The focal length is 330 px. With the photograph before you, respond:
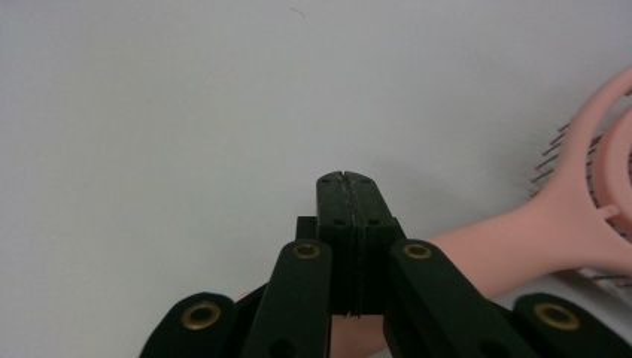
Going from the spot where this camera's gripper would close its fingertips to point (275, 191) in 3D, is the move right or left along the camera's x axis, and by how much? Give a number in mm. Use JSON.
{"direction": "left", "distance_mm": 26}

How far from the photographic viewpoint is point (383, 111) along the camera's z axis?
0.144 m

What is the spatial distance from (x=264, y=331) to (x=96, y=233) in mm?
136

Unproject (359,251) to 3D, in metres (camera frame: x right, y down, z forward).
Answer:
(0.011, 0.017, 0.077)

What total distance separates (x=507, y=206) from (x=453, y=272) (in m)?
0.074

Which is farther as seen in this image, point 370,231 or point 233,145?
point 233,145

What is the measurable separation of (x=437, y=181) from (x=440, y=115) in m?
0.030

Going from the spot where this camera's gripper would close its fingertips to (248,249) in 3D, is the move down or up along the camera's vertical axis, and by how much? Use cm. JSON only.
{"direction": "down", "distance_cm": 2.2}

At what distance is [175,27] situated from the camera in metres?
0.192

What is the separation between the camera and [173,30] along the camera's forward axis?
19.1cm

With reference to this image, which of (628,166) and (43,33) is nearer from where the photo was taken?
(628,166)

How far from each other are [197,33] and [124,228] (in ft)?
0.378

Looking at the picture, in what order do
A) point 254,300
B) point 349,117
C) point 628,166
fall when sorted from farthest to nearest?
point 349,117 → point 628,166 → point 254,300

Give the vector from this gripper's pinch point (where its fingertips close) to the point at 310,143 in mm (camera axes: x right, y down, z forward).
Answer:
(-11, -22, 33)

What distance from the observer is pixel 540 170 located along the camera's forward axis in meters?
0.123

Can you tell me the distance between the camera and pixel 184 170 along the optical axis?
0.497 ft

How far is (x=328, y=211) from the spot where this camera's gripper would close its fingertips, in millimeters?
30

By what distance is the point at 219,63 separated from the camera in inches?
6.83

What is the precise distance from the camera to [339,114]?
14.8cm

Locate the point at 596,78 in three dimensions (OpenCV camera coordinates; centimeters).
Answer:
(11.6, -4.1, 13.2)

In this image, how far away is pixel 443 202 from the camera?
0.125 metres

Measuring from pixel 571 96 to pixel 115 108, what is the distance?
0.218 metres

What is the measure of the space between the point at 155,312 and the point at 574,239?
0.147 metres

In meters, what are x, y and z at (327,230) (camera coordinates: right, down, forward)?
(0.003, 0.012, 0.077)

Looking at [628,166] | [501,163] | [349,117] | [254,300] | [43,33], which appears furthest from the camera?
[43,33]

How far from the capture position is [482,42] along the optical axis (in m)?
0.149

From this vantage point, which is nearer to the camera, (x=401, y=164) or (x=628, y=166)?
(x=628, y=166)
